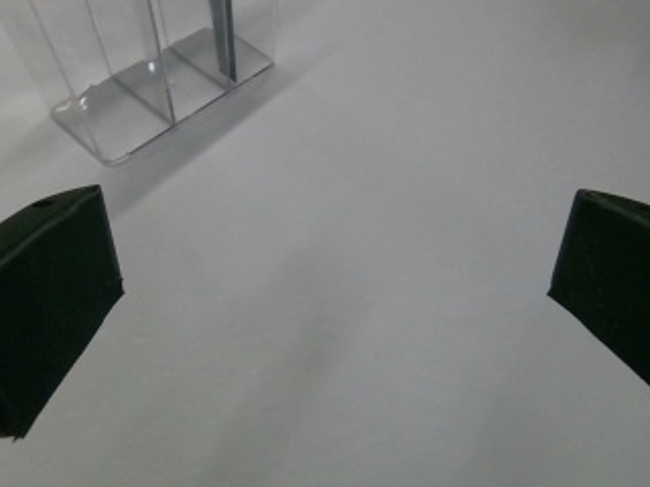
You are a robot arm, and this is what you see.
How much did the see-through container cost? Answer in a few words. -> Can't tell from the photo.
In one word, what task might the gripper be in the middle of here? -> Organizing
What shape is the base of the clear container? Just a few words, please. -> Rectangular with rounded corners
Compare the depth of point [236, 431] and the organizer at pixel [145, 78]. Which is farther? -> the organizer at pixel [145, 78]
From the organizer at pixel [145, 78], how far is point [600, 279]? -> They're about 8.2 inches apart.
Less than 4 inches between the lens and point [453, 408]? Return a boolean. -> false
